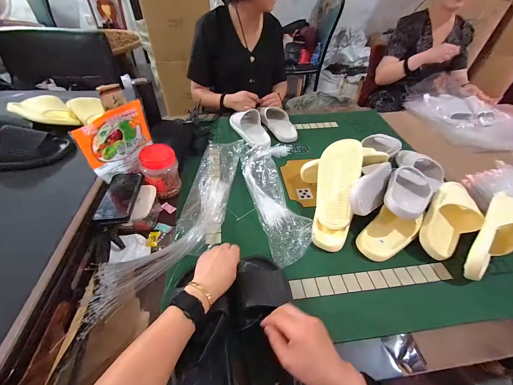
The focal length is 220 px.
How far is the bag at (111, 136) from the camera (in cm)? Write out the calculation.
Edges: (71, 136), (142, 106)
Physical size across the line of sight ≈ 20.4 cm
Apparent size = sqrt((142 - 71)^2 + (136 - 106)^2) = 77 px
Depth = focal length * physical size / apparent size = 220 * 20.4 / 77 = 58.3 cm
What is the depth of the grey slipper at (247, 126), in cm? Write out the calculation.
Edges: (246, 110), (263, 147)
Physical size across the line of sight ≈ 16.3 cm
Apparent size = sqrt((263 - 246)^2 + (147 - 110)^2) = 41 px
Depth = focal length * physical size / apparent size = 220 * 16.3 / 41 = 87.5 cm
